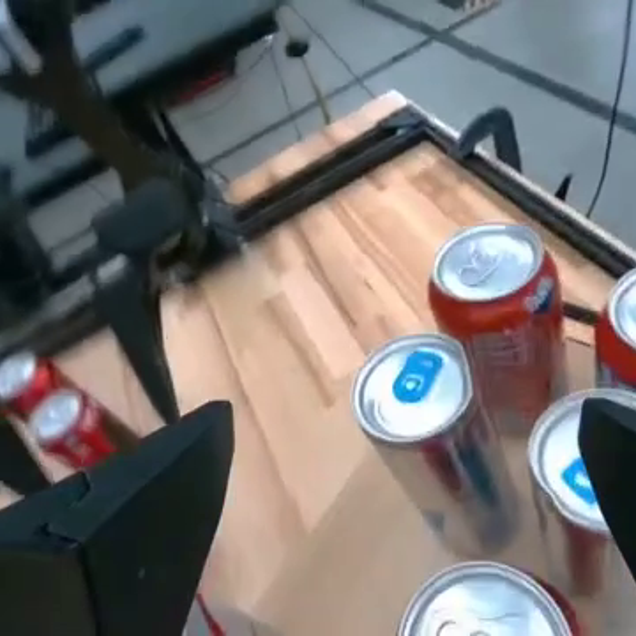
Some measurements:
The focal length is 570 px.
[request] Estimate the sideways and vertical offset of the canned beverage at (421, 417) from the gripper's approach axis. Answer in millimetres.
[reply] It's 14 millimetres right and 57 millimetres down.
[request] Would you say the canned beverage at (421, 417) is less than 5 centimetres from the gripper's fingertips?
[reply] Nope
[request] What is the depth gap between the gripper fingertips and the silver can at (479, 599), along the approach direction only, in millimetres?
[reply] 47 millimetres along the approach axis.
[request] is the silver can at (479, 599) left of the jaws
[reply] Nope
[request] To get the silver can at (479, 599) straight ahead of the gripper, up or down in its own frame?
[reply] The gripper should go down.
